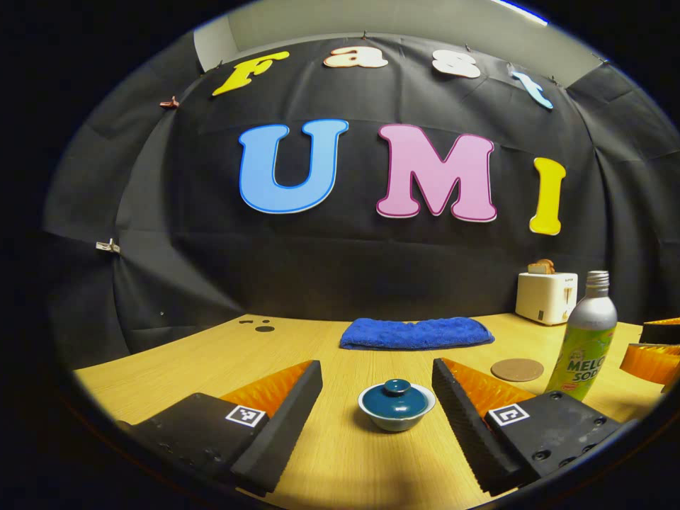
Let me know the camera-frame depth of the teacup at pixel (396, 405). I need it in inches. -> about 6.6 inches
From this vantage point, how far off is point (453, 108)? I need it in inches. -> about 21.7 inches
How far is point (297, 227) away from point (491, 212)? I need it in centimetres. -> about 57.8 centimetres
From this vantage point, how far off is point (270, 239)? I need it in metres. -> about 0.639 metres
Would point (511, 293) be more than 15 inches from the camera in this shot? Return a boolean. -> true
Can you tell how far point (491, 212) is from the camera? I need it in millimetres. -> about 564 millimetres
